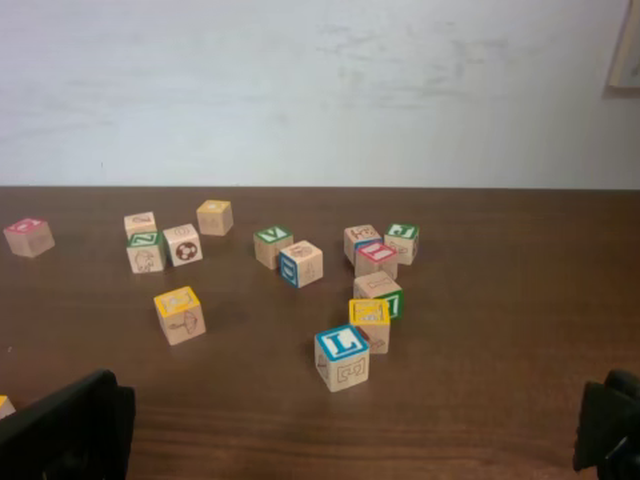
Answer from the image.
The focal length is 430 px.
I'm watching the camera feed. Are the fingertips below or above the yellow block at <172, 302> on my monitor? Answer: below
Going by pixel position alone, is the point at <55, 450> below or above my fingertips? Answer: below
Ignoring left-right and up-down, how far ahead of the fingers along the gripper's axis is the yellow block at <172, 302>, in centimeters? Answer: 22.2 centimeters
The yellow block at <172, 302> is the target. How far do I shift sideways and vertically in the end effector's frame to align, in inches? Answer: 5.2 inches left, 4.7 inches down
